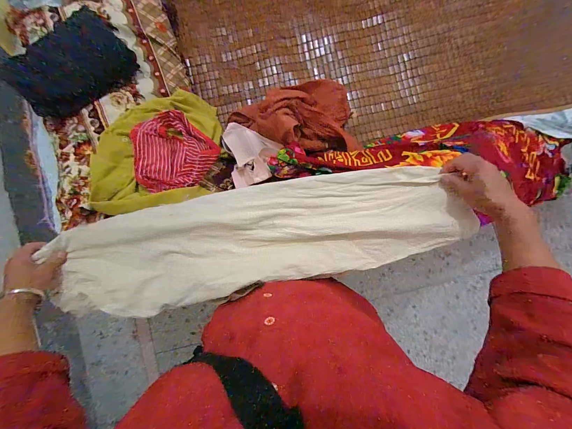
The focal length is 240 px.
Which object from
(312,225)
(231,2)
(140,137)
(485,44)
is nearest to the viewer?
(312,225)

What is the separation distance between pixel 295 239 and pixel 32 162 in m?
0.82

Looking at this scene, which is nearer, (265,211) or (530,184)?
(265,211)

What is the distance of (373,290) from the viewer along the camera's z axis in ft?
3.87

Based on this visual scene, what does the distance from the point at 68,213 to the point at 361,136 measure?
0.83 meters

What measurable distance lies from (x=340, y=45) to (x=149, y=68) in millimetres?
597

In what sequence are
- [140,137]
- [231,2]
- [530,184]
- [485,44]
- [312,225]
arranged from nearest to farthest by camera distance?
[312,225], [140,137], [530,184], [485,44], [231,2]

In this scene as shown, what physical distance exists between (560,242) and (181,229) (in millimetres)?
1647

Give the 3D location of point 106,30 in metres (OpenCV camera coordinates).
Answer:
(-0.487, -0.497, 0.658)

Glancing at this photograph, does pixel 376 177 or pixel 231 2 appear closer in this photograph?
pixel 376 177

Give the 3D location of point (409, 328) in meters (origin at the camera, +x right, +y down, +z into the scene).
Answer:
(0.579, 0.538, 1.142)

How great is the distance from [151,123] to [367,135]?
0.62m

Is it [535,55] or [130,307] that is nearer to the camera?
[130,307]

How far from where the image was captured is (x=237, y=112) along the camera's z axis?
75.3cm

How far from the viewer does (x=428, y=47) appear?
2.563ft

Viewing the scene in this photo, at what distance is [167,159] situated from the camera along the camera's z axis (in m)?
0.61

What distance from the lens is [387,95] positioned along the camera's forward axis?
2.602 feet

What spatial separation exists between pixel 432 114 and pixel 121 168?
90.0 cm

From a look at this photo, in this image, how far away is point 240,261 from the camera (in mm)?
451

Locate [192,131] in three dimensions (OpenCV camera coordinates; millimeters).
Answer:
(-247, -217, 640)

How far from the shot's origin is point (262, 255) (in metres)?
0.45

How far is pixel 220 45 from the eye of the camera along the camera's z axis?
32.10 inches

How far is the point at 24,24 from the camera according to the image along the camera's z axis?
64.1 cm
